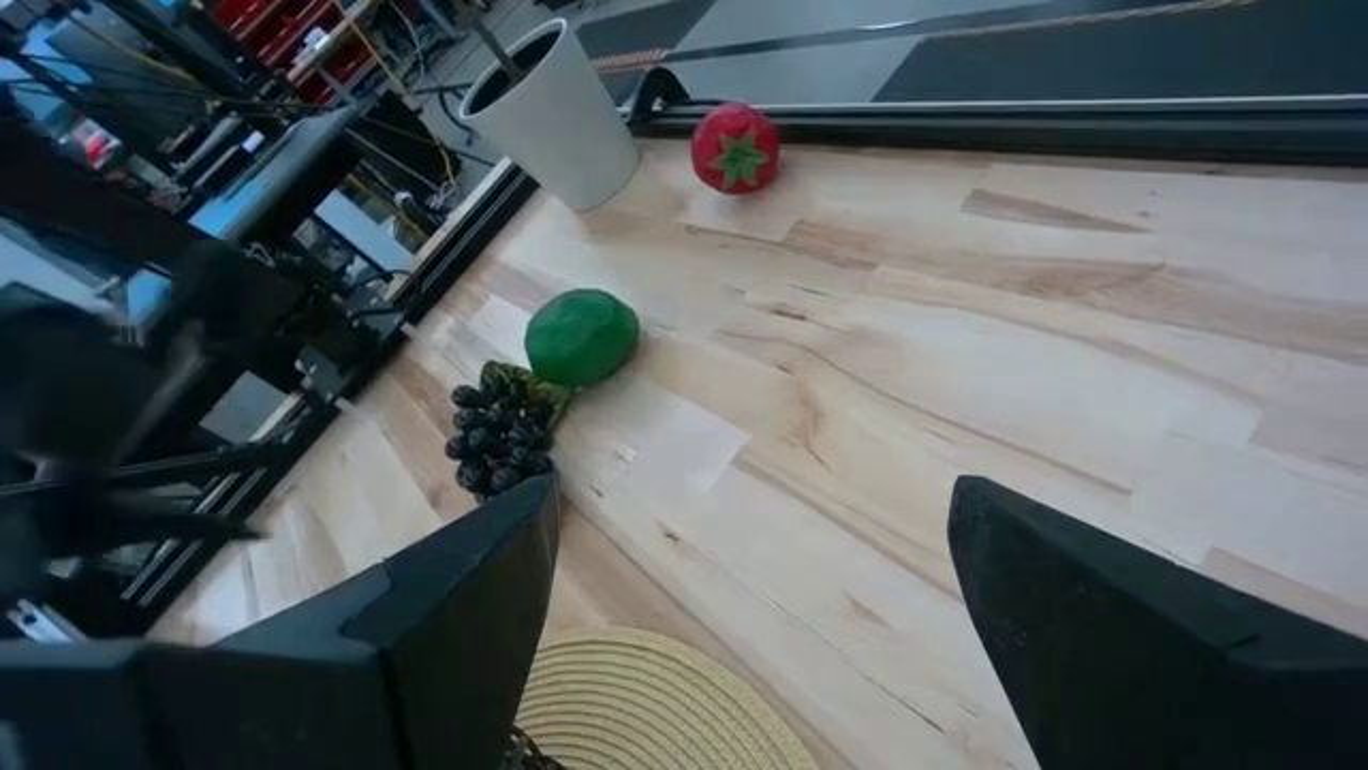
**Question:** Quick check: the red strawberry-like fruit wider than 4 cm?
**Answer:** yes

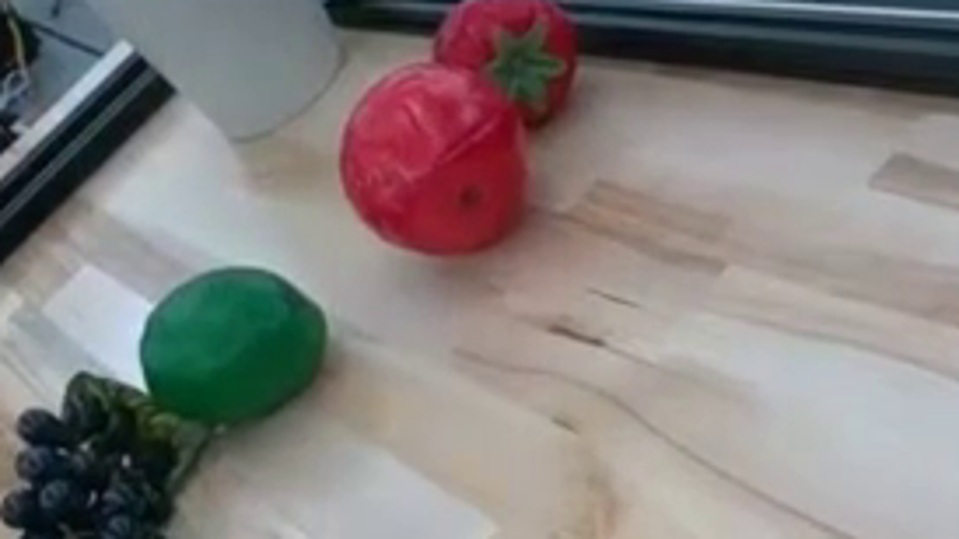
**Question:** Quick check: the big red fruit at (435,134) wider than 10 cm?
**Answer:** no

